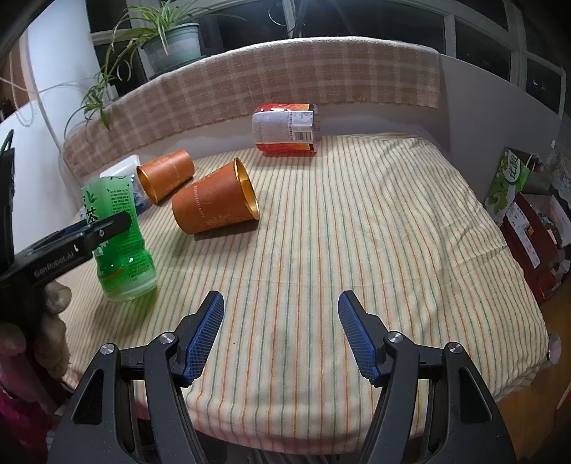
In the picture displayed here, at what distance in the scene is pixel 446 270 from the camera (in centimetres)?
16.0

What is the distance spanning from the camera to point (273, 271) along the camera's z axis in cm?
20.0

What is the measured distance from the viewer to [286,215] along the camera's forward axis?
24.6 cm

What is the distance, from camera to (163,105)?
1.066 feet

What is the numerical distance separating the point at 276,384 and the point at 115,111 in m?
0.545

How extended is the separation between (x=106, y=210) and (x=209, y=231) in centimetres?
12.5

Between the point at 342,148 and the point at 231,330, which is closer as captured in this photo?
the point at 231,330

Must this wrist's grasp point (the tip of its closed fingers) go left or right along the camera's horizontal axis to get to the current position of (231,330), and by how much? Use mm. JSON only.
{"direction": "left", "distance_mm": 42}

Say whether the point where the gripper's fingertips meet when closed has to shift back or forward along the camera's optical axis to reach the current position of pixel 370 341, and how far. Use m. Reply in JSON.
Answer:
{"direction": "back", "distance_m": 0.057}

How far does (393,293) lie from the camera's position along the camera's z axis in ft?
0.531

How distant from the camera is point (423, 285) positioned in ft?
0.517

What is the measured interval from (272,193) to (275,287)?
133 millimetres

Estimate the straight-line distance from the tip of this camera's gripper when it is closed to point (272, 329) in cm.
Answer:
5.1

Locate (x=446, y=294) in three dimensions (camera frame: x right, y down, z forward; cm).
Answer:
(14.1, 5.0, 14.5)

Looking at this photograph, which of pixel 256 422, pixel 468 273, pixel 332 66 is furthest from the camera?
pixel 332 66

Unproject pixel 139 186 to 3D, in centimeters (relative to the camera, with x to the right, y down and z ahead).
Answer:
(-23.3, -8.4, 29.9)

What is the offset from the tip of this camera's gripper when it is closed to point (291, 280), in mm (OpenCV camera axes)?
(7, 2, 62)

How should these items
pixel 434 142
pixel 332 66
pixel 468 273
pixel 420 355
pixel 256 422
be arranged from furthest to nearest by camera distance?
pixel 434 142 > pixel 332 66 > pixel 468 273 > pixel 256 422 > pixel 420 355

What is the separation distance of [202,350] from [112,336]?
18.7 centimetres

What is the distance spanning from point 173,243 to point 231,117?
0.841ft

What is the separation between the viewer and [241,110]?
345mm

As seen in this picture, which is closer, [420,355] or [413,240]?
[420,355]

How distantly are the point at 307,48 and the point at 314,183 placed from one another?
23.7cm

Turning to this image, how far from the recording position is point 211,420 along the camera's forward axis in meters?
0.115

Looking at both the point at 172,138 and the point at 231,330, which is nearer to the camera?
the point at 231,330

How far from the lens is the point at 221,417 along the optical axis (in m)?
0.116

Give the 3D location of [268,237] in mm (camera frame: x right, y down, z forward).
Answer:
(-14, 0, 229)
